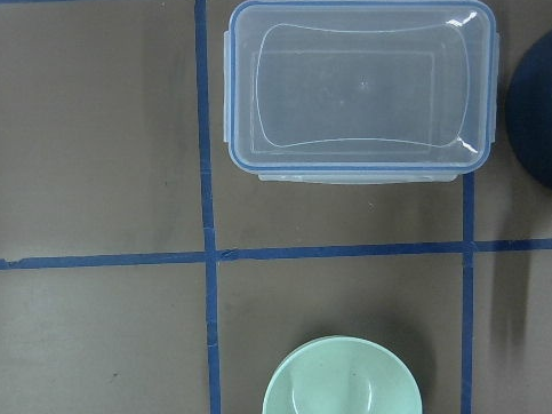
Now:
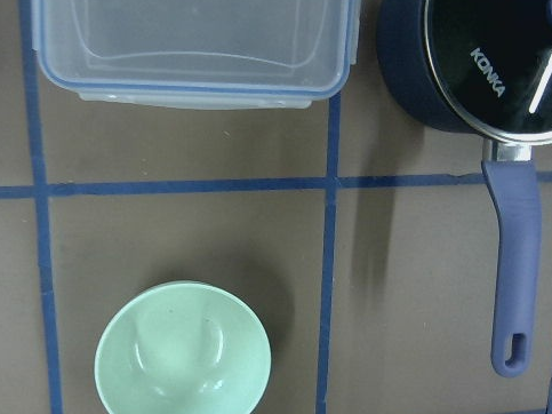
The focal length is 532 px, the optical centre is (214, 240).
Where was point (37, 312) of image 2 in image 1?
[203, 363]
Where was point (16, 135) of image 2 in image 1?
[193, 210]
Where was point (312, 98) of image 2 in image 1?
[458, 173]
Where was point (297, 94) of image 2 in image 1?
[444, 169]
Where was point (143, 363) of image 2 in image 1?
[296, 412]
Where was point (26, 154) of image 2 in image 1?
[200, 226]
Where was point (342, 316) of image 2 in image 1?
[484, 373]
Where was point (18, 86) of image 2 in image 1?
[196, 170]
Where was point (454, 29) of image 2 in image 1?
out of view
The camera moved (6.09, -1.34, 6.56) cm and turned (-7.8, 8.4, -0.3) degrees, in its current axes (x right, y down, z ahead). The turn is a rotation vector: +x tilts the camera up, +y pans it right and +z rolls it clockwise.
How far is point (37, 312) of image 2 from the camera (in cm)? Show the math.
In image 1: (203, 363)
Lens distortion: small
Without the rotation = (203, 363) rotated by (7.8, -8.4, 0.3) degrees = (125, 289)
Shift in x = 125 − 37 = 88 px
Pixels from centre = 125 − 214 = -89 px
Depth = (focal length × move right − pixels from centre × move ahead) / shift = (532 × 6.09 − (-89) × 6.56) / 88 = (3239.88 − (-583.84)) / 88 = 3823.72 / 88 = 43.5 cm
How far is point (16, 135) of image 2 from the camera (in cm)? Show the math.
In image 1: (193, 210)
Lens distortion: small
Without the rotation = (193, 210) rotated by (7.8, -8.4, 0.3) degrees = (113, 135)
Shift in x = 113 − 16 = 97 px
Pixels from centre = 113 − 214 = -101 px
Depth = (focal length × move right − pixels from centre × move ahead) / shift = (532 × 6.09 − (-101) × 6.56) / 97 = (3239.88 − (-662.56)) / 97 = 3902.44 / 97 = 40.2 cm
